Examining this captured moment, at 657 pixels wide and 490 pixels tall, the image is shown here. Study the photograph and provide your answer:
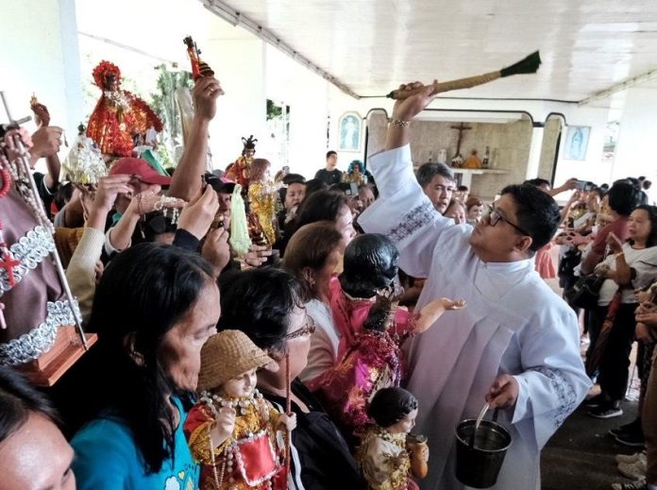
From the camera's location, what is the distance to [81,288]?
107 cm

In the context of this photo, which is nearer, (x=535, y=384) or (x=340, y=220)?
(x=535, y=384)

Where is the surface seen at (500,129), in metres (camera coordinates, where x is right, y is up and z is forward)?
(5.48, 3.67, 14.27)

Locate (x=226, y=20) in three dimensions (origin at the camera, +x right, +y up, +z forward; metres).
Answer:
(-1.09, 2.38, 4.76)

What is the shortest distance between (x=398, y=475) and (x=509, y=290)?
70 cm

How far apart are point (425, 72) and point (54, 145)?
26.7 feet

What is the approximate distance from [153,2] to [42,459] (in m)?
4.90

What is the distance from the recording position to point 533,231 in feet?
4.84

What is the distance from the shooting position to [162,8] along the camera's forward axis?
15.1 feet

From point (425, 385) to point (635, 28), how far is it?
5204mm

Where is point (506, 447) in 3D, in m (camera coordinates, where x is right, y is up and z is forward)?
(0.47, -0.54, 1.19)

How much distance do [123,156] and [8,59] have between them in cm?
87

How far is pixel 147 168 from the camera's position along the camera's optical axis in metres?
1.65

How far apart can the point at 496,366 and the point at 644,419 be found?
3.85ft

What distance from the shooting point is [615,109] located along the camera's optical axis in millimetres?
13117

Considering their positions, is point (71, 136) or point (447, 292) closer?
point (447, 292)

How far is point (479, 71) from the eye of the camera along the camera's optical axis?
782cm

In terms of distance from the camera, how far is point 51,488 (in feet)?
1.65

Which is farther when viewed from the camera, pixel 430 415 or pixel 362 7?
pixel 362 7

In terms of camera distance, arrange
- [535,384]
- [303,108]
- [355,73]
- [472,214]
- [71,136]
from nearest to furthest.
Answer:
[535,384]
[71,136]
[472,214]
[355,73]
[303,108]

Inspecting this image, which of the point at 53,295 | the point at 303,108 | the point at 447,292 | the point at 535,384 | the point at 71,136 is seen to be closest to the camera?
the point at 53,295

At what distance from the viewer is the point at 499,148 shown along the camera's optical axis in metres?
14.4

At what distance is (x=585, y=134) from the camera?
1253 centimetres
